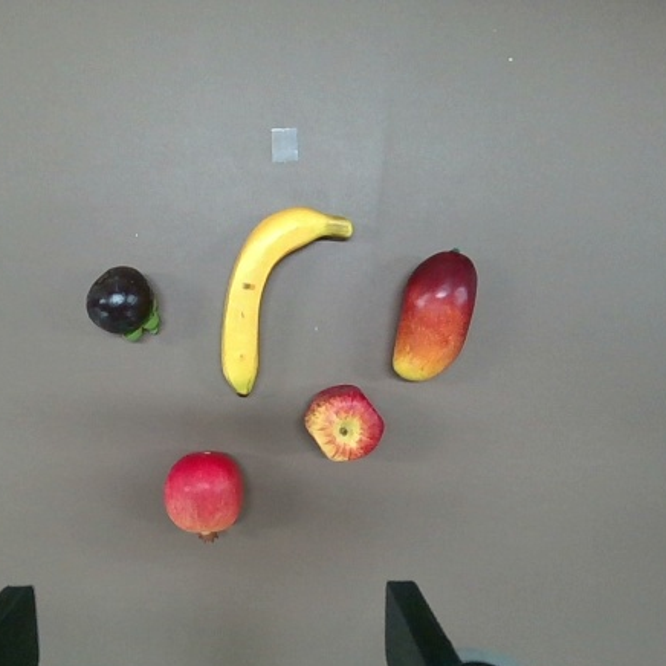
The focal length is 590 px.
A curtain is lowered over the photo from its top edge. Which of the apple near (344, 420) or the banana near (294, 228) gets covered first?
Answer:
The banana.
If you push the apple near (344, 420) sideways from its right side, as seen from the camera, does it move toward the gripper or away from the gripper?
Answer:
Toward the gripper.
If the robot must leave behind whichever item appears nearer the top of the photo, which of the apple near (344, 420) or the banana near (294, 228) does it take?
Answer:
The apple.
If the apple near (344, 420) were removed, would the number of items to the left of the gripper, from the camera's view, go down?
Answer:
No.
